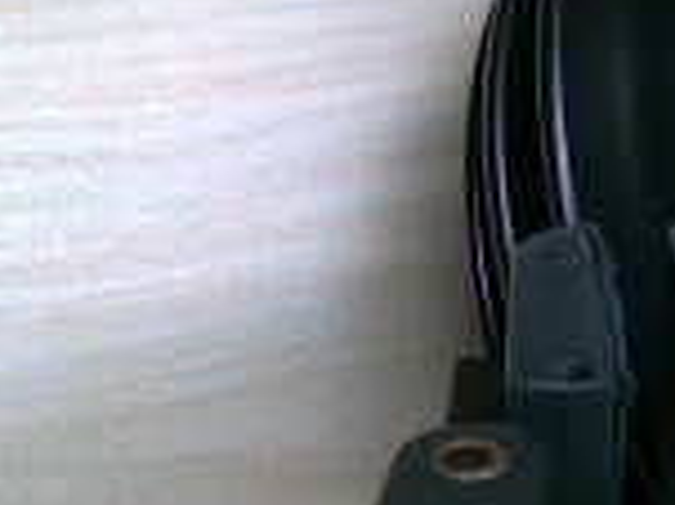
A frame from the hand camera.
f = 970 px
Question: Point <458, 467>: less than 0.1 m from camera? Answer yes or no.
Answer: yes

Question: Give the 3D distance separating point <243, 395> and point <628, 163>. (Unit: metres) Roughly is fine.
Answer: 0.07 m

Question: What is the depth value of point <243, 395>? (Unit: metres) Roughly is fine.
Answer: 0.15 m

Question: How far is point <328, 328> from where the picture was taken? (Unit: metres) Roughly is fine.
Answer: 0.15 m

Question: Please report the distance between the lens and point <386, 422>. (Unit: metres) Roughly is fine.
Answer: 0.15 m

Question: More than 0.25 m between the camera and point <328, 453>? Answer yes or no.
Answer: no

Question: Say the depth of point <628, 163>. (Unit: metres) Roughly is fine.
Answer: 0.15 m

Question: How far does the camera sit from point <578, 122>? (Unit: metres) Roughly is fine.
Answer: 0.15 m

